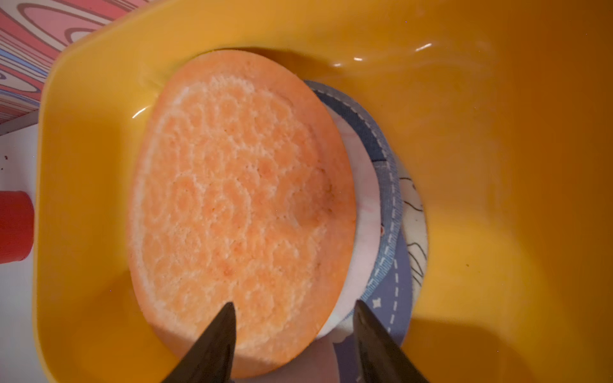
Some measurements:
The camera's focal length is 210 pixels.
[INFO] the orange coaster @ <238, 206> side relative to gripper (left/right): Left
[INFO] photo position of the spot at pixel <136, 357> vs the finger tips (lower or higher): Lower
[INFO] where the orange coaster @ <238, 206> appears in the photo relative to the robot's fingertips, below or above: Above
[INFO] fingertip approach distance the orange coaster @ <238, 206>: 2.5 in
